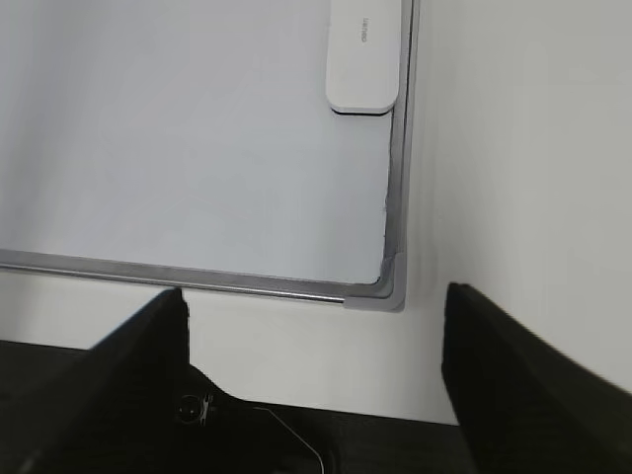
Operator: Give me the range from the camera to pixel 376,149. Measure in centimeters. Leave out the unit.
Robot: 41.6
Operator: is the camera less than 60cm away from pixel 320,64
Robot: yes
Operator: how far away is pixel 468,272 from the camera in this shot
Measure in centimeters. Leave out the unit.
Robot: 38.9
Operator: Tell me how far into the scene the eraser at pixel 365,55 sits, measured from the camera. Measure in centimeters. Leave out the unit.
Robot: 43.1
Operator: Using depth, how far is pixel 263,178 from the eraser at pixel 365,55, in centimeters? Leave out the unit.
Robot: 14.2
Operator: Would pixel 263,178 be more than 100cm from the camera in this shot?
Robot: no
